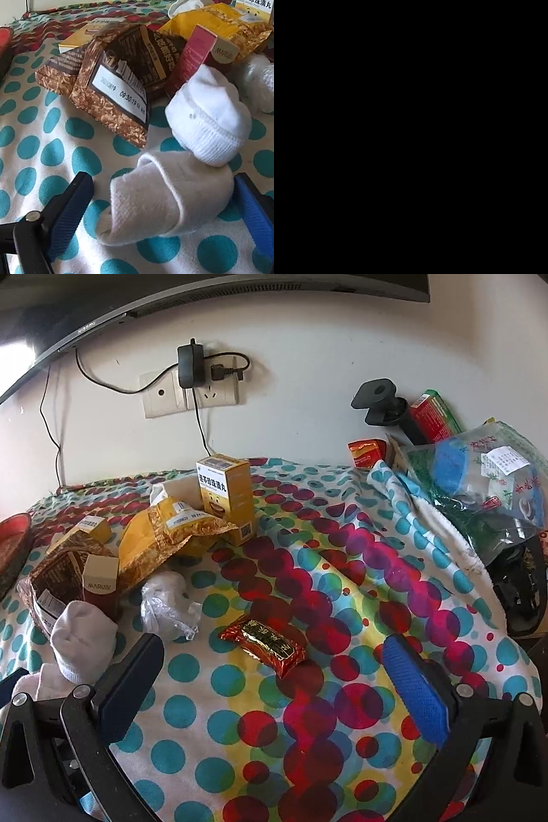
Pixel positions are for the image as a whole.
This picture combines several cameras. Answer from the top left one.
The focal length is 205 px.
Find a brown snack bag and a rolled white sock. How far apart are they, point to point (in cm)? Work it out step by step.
Brown snack bag: pixel (115, 83), depth ≈ 13.2 cm
Rolled white sock: pixel (209, 116), depth ≈ 10.4 cm
Difference in the image plane ≈ 5.9 cm
Depth difference = 13.2 - 10.4 = 2.8 cm
Straight-line distance = sqrt(difference in the image plane^2 + depth difference^2) = sqrt(5.9^2 + 2.8^2) = 6.5 cm
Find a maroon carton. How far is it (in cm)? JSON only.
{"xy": [199, 53], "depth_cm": 14.2}
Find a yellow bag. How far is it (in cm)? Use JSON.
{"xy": [219, 26], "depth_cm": 18.9}
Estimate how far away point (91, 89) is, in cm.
13.7
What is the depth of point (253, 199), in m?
0.084
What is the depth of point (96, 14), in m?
0.361
